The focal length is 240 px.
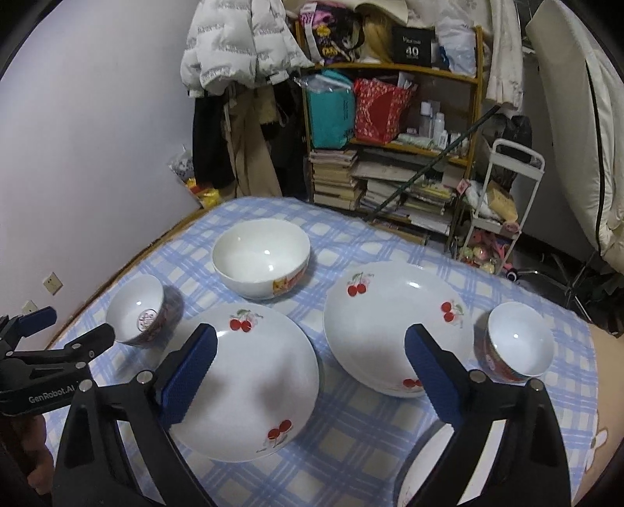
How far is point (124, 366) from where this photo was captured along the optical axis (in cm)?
23.9

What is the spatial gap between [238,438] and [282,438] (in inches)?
1.95

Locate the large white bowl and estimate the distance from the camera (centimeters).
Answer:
(261, 257), 36.5 centimeters

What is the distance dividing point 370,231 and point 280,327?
24.4 cm

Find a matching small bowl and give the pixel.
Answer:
(517, 343)

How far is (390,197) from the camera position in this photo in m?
0.880

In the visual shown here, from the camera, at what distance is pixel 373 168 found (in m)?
0.957

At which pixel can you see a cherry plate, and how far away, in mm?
[250, 382], 236 mm

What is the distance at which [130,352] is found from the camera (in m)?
0.257

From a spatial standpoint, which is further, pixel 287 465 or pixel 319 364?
pixel 319 364

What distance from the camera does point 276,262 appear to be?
0.364m

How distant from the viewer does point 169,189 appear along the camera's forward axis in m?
1.047

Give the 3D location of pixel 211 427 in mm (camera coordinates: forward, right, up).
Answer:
(191, -105, -177)

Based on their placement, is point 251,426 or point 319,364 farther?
point 319,364

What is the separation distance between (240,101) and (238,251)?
32.47 inches

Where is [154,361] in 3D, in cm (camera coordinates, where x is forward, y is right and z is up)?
(24.7, -20.6, -13.6)

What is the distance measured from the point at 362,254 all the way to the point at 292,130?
0.895 meters

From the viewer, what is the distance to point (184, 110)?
91.6 centimetres

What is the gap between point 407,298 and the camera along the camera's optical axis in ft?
1.012

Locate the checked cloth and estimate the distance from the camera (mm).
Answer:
(351,449), 177 mm

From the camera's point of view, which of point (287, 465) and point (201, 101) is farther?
point (201, 101)
